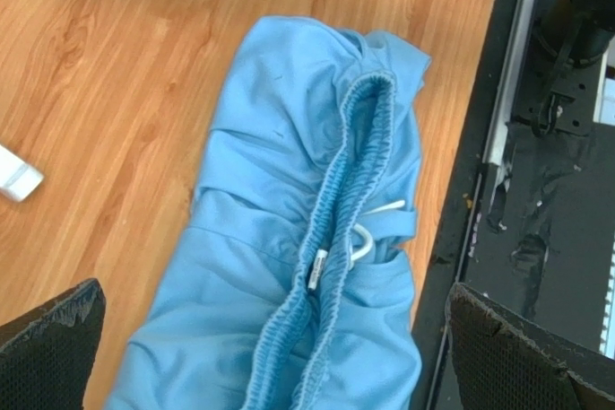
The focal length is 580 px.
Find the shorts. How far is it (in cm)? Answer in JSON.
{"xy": [288, 300], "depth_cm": 40.1}
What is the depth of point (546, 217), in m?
0.495
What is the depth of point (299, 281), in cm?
41.2
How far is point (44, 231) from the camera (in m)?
0.481
